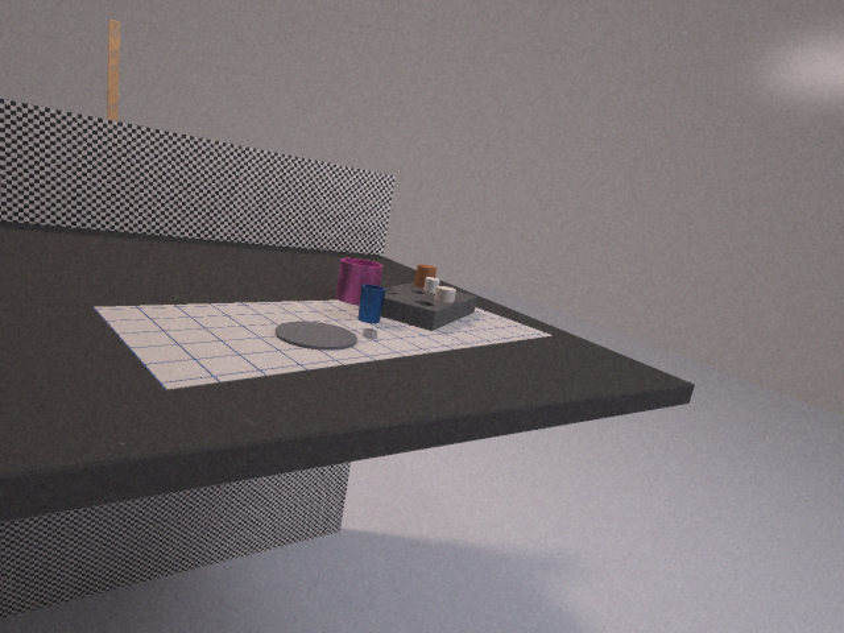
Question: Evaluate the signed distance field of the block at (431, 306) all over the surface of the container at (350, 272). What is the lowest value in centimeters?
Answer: 0.8

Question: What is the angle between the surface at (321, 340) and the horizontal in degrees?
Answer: 1

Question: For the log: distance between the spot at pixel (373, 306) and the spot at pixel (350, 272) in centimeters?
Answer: 10.9

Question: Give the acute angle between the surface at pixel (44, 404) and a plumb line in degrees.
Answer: 90

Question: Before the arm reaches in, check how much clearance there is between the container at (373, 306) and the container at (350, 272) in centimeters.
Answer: 6.4

